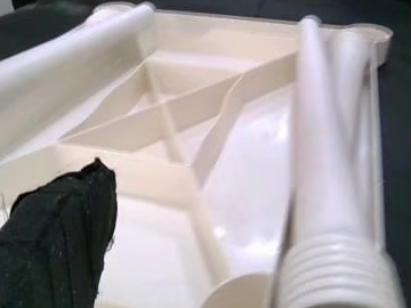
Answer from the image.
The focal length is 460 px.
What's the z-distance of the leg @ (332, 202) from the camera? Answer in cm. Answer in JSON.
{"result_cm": 23.1}

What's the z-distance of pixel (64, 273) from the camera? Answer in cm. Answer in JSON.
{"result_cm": 7.8}

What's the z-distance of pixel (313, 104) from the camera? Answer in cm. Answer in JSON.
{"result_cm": 33.7}

